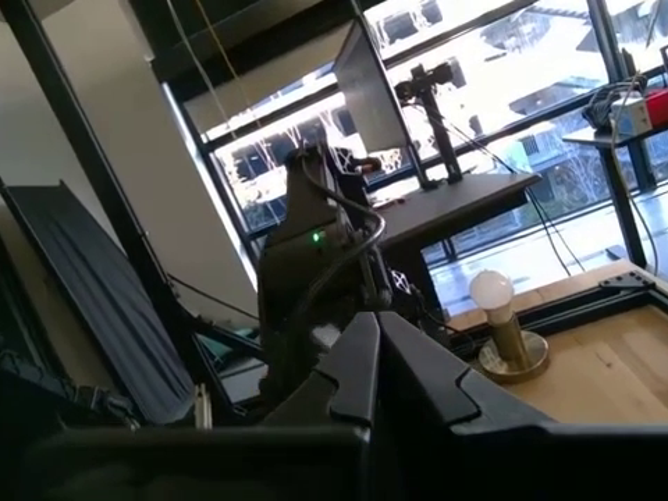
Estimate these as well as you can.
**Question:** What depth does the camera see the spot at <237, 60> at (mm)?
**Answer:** 3532 millimeters.

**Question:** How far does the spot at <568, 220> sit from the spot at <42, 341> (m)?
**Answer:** 3.687 meters.

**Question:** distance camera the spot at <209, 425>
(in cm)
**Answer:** 77.3 centimeters.

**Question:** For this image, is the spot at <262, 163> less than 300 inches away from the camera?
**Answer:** Yes.

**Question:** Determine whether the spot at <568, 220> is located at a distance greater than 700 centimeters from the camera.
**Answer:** No.

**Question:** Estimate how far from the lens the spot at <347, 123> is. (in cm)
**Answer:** 356.7 centimeters.

